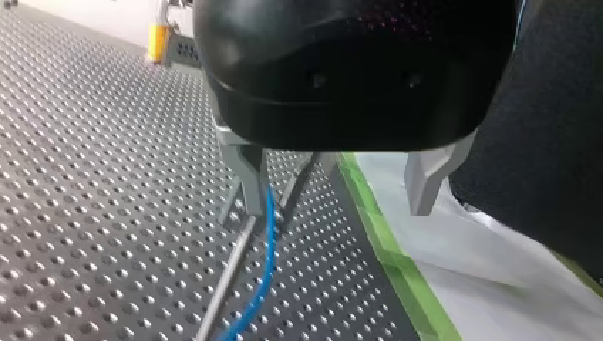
What margin of depth does the surface at x=104, y=80 have over the surface at x=479, y=306? A rough figure will do. Don't use digits.
Answer: Ten centimetres
Say the depth of the surface at x=110, y=74. A rough figure will do. Don't use digits.
Answer: Fifty-nine centimetres
Distance from the surface at x=17, y=141 to the surface at x=110, y=74? A rough figure will do. Don't use digits.
Answer: Twenty-four centimetres
Straight-line distance, the surface at x=54, y=108 to the surface at x=479, y=306? A rough figure will do. Don't use digits.
Answer: Forty-nine centimetres
What is the direct line distance between the surface at x=509, y=132 and the surface at x=104, y=80? A rough figure will do. Don't use digits.
Answer: Sixty-eight centimetres
